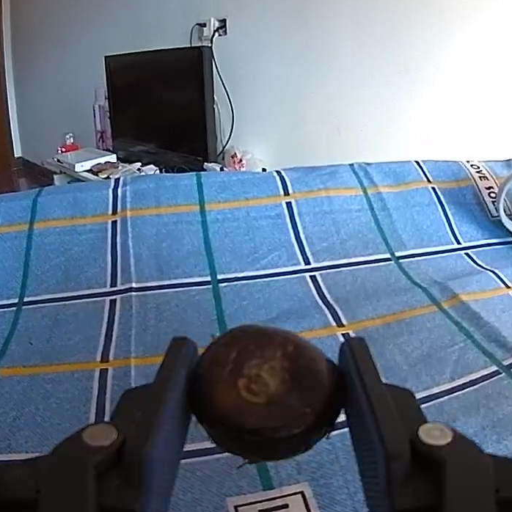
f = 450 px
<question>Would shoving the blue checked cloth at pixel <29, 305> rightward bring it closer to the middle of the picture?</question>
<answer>Yes.</answer>
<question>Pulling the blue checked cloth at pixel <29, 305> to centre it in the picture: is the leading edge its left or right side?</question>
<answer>Right.</answer>
